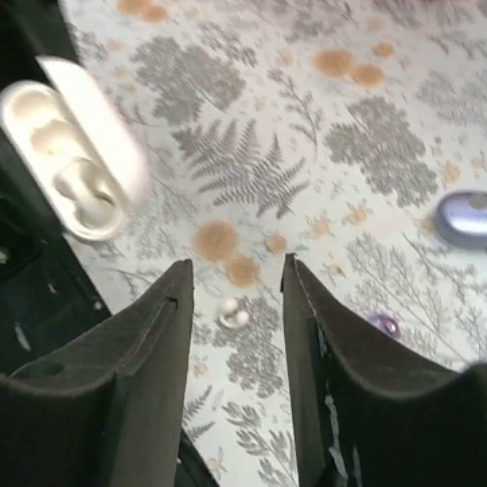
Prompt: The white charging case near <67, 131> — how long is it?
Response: 6.4cm

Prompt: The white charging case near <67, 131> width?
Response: 3.9cm

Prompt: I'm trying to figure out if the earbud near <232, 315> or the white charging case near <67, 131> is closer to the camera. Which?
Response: the white charging case

